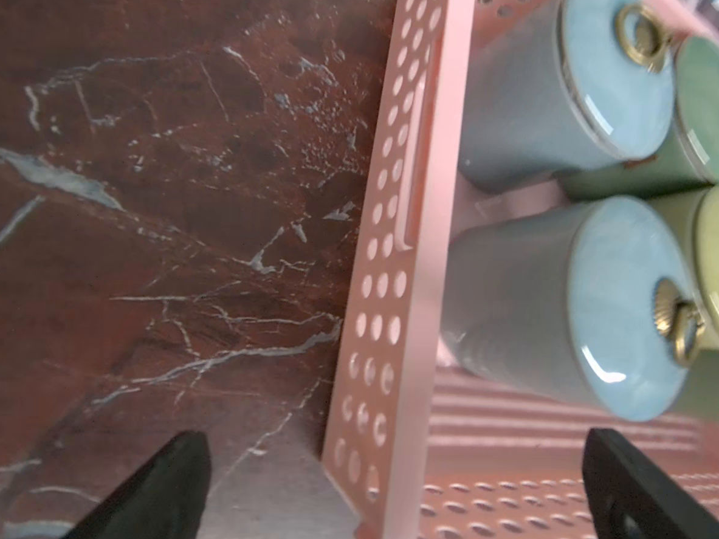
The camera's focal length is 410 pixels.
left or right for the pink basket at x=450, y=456 The lateral correction needed for the pink basket at x=450, y=456 is to the right.
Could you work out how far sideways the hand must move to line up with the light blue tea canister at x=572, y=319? The left/right displacement of the light blue tea canister at x=572, y=319 relative to the tool tip is 6.1 centimeters right.
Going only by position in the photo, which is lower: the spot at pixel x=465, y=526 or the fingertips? The spot at pixel x=465, y=526 is lower in the photo.
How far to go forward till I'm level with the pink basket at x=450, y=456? Projected onto the approach axis, the distance from the fingertips to the pink basket at x=450, y=456 comes to 6.8 centimeters.
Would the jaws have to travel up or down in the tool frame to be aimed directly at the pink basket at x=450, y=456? To aim directly at the pink basket at x=450, y=456, the end effector must shift, in its own frame, down.
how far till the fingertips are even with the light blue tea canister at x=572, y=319 The approach depth from the fingertips to the light blue tea canister at x=572, y=319 is about 4.9 centimeters.
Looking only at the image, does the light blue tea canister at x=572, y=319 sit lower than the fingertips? No.
